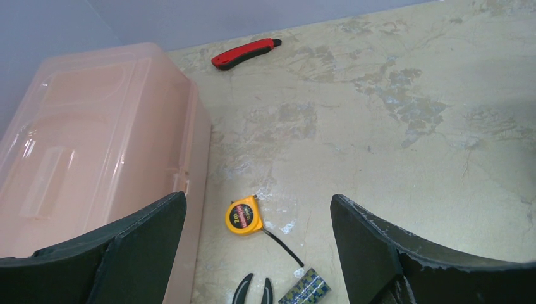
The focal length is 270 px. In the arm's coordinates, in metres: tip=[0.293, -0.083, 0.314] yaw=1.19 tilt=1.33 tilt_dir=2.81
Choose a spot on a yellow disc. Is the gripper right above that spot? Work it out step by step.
Yellow disc: pixel (243, 215)
Spot straight below the gripper: (305, 261)
Offset right in the picture ≈ -0.094 m
Offset up in the picture ≈ 0.070 m
Picture right, in the arm's axes = (cos(yaw), sin(yaw)) = (cos(1.19), sin(1.19)) = (0.372, 0.928)
Picture up, in the arm's axes = (-sin(yaw), cos(yaw)) = (-0.928, 0.372)
Move = offset right * picture right + offset up * picture up = -0.094 * (0.372, 0.928) + 0.070 * (-0.928, 0.372) = (-0.100, -0.061) m
Goal = tip + move = (0.293, -0.083) + (-0.100, -0.061) = (0.193, -0.144) m
Length of the move = sqrt((-0.100)^2 + (-0.061)^2) = 0.117 m
Lined up (within 0.02 m)? 0.117 >= 0.02, so no
